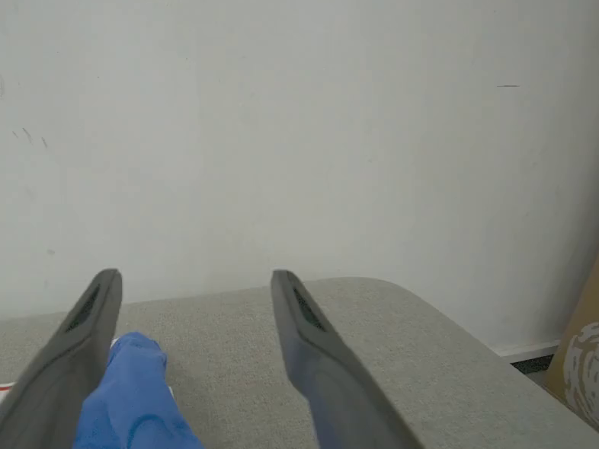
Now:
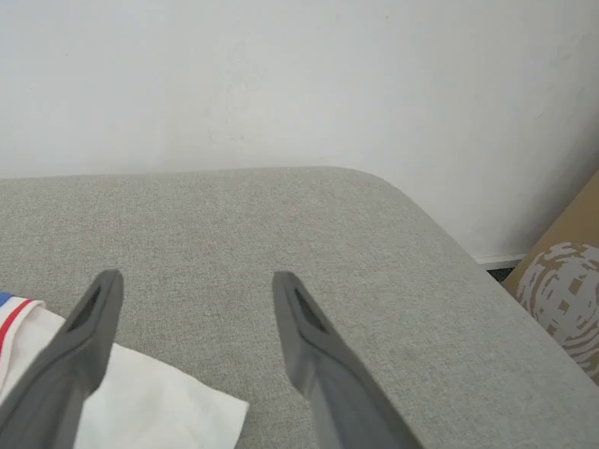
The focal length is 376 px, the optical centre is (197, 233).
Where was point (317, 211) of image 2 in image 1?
[338, 315]
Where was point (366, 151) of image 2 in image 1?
[378, 259]
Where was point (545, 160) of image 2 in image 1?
[549, 249]
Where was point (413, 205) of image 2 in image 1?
[423, 302]
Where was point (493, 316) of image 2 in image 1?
[500, 390]
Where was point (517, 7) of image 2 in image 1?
[474, 135]
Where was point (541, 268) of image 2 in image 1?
[579, 351]
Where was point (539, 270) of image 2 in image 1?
[578, 353]
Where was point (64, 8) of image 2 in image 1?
[128, 181]
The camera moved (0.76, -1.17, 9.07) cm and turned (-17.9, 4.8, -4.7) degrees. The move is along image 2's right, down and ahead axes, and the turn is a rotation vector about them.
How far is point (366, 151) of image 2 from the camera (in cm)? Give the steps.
In image 1: (378, 259)
Lens distortion: small
Without the rotation = (378, 259) rotated by (17.9, -4.8, 4.7) degrees = (346, 154)
Shift in x = 346 - 366 = -20 px
Pixels from centre = 346 - 197 = 149 px
Depth = (focal length * move right - pixels from centre * move ahead) / shift = (376 * 0.76 - 149 * 9.07) / (-20) = (285.76 - 1351.43) / (-20) = -1065.67 / (-20) = 53.3 cm
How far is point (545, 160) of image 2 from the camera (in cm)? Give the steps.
In image 1: (549, 249)
Lens distortion: too large to triangulate
Depth: about 59.7 cm
